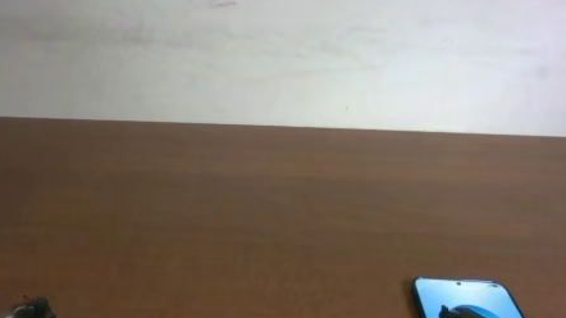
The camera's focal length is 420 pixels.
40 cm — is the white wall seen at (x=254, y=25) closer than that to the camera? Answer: No.
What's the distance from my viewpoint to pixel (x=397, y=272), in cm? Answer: 36.5 cm.
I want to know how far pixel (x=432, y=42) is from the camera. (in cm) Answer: 59.1 cm.
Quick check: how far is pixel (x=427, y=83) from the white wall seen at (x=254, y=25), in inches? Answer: 10.2 in.
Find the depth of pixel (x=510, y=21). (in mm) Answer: 581 mm.
